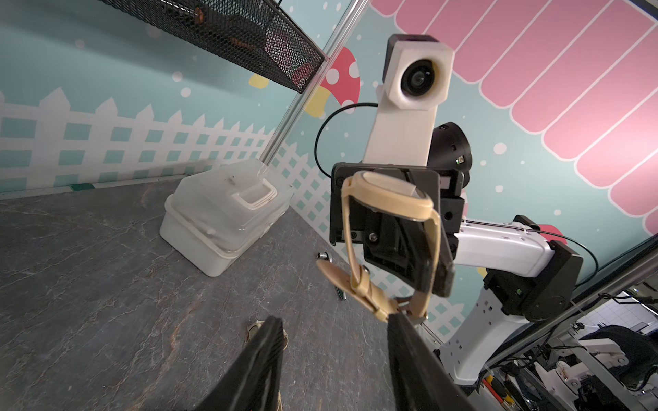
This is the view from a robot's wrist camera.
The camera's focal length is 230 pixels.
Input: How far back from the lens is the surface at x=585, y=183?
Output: Approximately 62.8cm.
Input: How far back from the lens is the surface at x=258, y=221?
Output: Approximately 45.5cm.
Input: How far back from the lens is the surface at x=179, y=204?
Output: Approximately 40.4cm.
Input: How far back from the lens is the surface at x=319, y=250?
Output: Approximately 74.4cm.
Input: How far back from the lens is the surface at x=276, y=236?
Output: Approximately 65.7cm.
